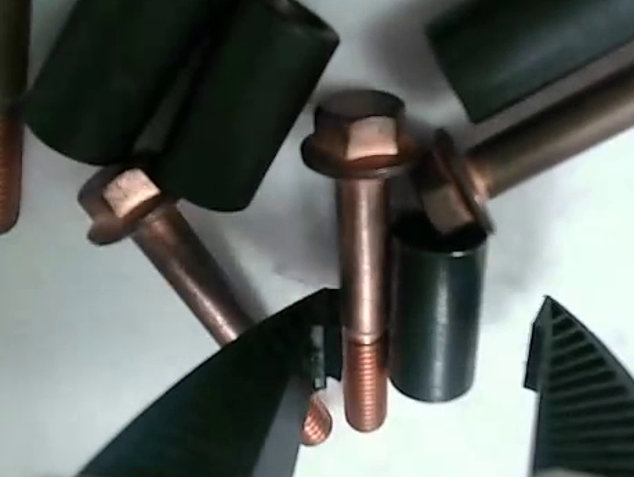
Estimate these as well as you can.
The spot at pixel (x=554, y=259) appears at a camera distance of 118 mm.
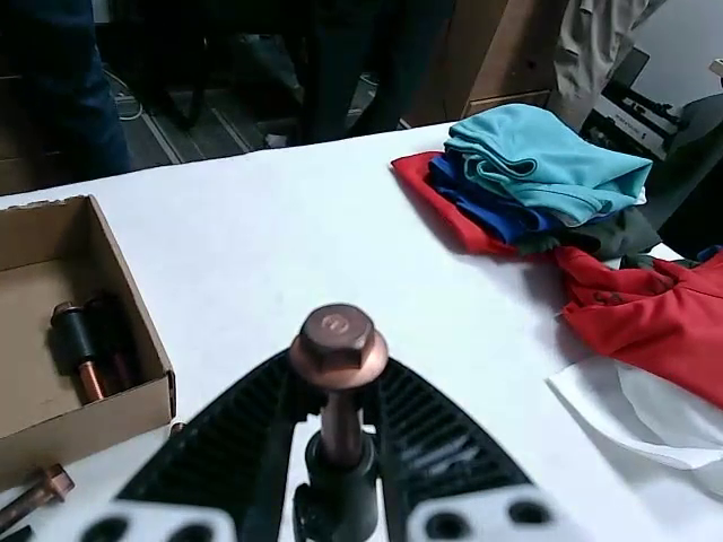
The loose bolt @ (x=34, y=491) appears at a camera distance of 261 mm.
